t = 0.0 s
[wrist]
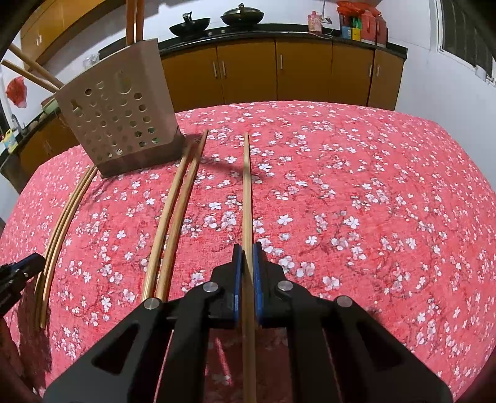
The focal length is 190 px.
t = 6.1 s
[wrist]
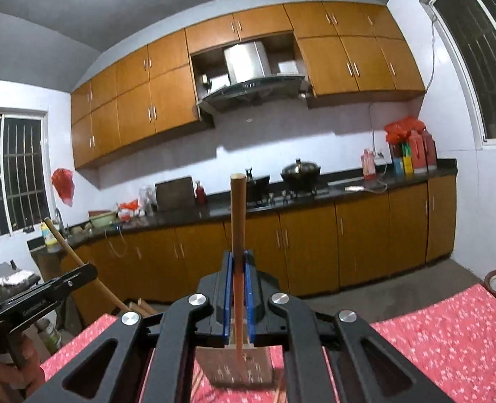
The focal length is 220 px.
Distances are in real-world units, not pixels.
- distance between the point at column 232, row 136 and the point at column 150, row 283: 1500 mm.
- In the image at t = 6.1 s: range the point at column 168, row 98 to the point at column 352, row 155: 1675 mm.
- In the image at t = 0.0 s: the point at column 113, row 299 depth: 107 mm.
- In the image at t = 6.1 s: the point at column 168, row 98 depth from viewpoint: 1573 mm.
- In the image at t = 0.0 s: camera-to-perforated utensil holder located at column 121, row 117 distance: 155 mm.
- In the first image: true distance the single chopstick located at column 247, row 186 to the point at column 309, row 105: 221 mm.
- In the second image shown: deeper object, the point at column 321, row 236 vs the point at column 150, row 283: The point at column 150, row 283.
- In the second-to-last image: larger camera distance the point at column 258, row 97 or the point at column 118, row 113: The point at column 258, row 97.
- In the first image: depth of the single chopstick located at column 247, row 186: 169 mm.
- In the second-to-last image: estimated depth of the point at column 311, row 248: 127 mm.
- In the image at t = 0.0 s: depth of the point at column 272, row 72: 1060 mm.
